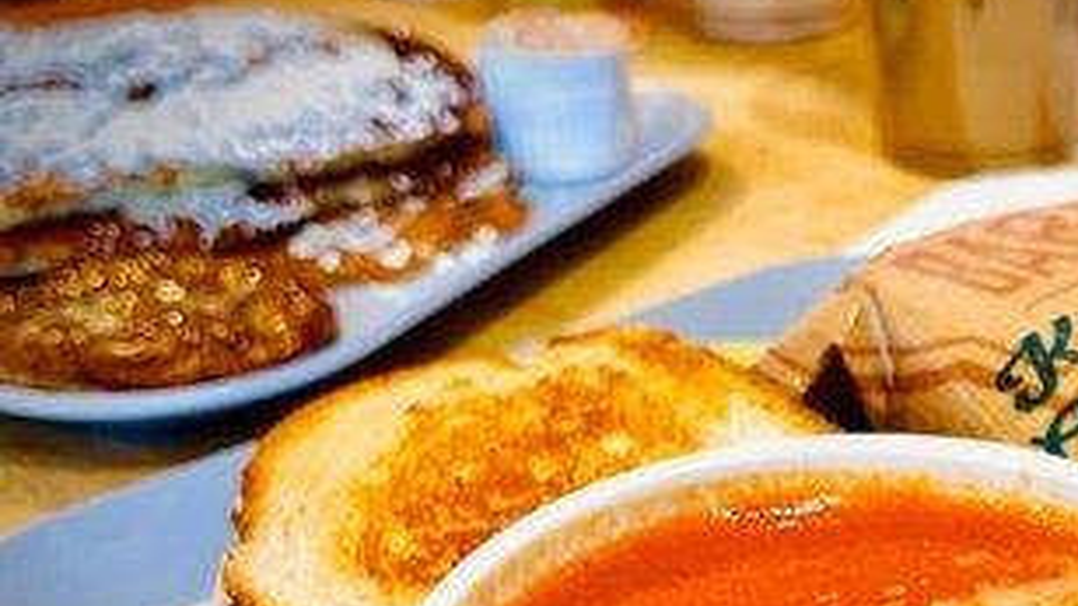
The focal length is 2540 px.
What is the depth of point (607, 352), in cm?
48.1
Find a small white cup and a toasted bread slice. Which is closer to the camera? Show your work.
Small white cup: pixel (558, 96), depth ≈ 63.7 cm
Toasted bread slice: pixel (421, 520), depth ≈ 43.4 cm
Compare the depths: 43.4 < 63.7
Closer to the camera: toasted bread slice
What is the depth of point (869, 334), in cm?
44.4
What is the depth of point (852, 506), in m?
0.38
